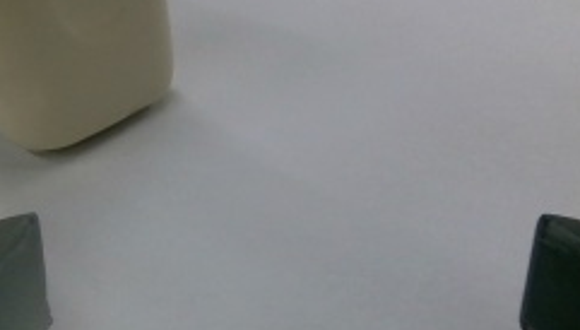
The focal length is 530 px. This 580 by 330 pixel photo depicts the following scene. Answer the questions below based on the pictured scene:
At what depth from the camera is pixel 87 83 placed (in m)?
0.20

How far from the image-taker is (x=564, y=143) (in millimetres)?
223

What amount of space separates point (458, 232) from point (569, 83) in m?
0.12

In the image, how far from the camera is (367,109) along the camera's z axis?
0.783 ft

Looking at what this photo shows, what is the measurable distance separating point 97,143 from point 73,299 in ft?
0.27

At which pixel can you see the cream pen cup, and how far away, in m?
(51,20), 0.175 m

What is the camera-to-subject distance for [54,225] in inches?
7.03

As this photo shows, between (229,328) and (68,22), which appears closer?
(229,328)

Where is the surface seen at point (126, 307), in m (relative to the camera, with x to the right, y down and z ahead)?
(-0.050, 0.044, 0.154)

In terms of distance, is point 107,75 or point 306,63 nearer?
point 107,75

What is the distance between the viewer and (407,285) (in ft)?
0.54

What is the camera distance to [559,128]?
23.0 centimetres

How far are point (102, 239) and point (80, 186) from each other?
0.03m

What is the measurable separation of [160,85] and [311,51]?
8.9 centimetres

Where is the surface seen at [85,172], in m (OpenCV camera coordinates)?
(-0.082, 0.003, 0.201)

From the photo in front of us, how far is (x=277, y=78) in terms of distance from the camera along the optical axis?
0.848 feet

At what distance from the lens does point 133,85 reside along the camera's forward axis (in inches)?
8.43

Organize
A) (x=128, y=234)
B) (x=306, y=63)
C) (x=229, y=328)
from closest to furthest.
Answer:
(x=229, y=328), (x=128, y=234), (x=306, y=63)
